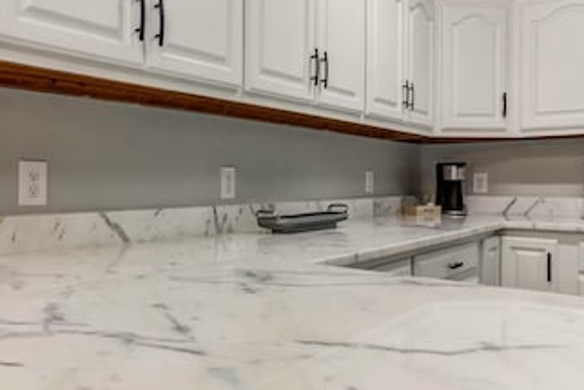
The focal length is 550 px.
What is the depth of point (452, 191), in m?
3.145
